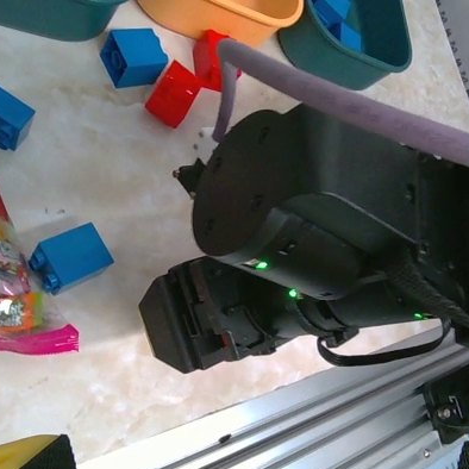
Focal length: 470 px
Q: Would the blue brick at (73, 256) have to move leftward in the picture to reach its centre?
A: no
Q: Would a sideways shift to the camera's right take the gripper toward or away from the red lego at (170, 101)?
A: away from
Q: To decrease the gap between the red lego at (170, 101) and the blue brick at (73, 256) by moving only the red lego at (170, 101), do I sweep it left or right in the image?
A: left
